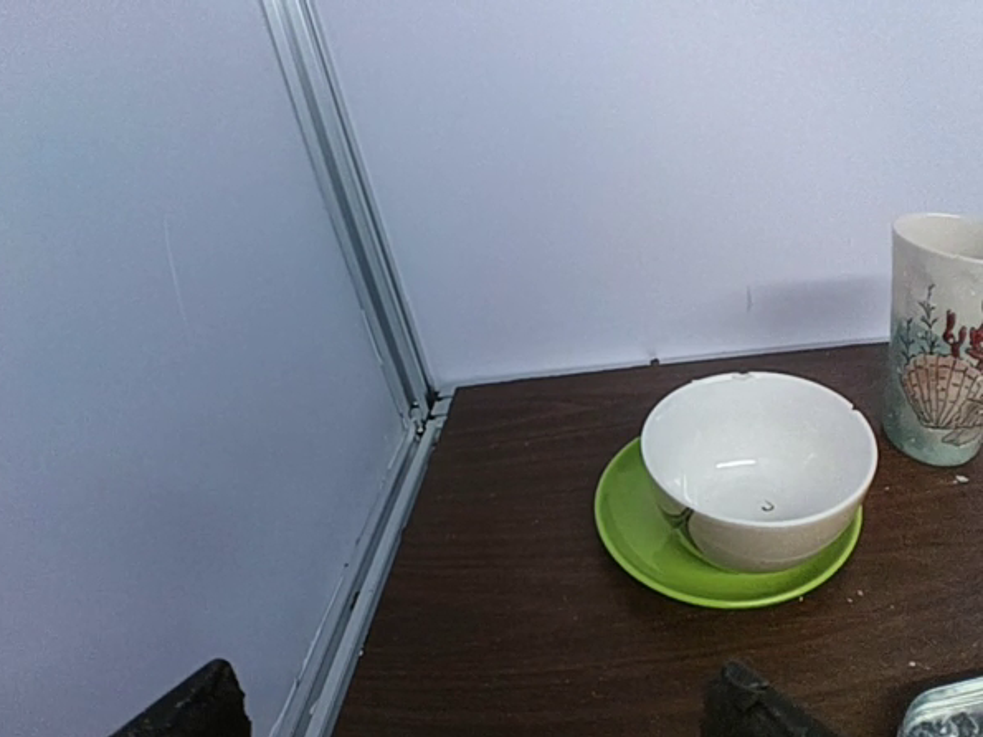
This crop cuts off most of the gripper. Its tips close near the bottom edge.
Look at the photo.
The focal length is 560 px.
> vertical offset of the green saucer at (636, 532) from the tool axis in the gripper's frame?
Down 9 cm
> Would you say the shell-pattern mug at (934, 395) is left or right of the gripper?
Right
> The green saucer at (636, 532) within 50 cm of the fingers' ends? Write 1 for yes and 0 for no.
1
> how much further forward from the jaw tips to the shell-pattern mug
~17 cm
